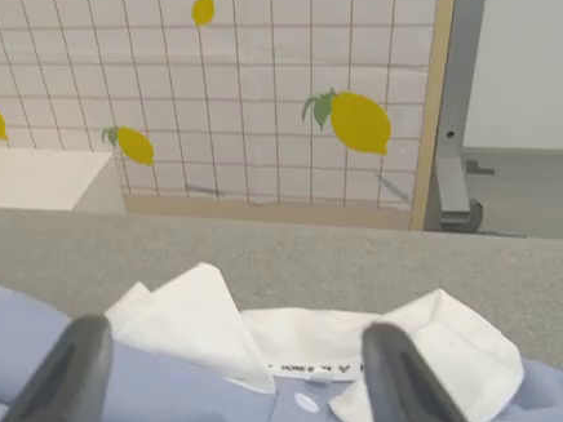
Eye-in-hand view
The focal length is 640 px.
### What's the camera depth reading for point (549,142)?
104.6 cm

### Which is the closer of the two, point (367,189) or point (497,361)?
Point (497,361)

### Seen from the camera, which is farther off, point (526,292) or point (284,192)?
Point (284,192)

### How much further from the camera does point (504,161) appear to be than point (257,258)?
70.7 cm

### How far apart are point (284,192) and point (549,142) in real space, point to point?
42.1 cm

